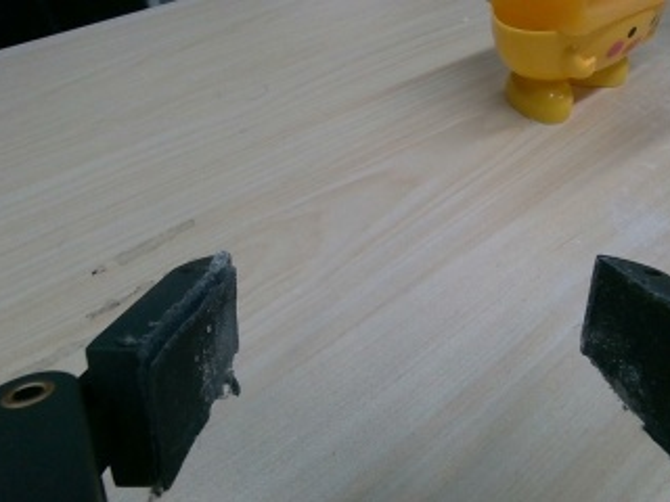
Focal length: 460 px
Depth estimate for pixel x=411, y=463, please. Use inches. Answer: 6.1 inches
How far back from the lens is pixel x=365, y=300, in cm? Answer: 19.9 centimetres
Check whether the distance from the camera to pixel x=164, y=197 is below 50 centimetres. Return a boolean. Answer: true
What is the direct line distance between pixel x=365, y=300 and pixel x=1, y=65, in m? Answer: 0.378 metres
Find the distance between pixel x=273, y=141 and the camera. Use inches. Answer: 11.1 inches
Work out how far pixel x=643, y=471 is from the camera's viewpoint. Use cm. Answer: 14.2 centimetres
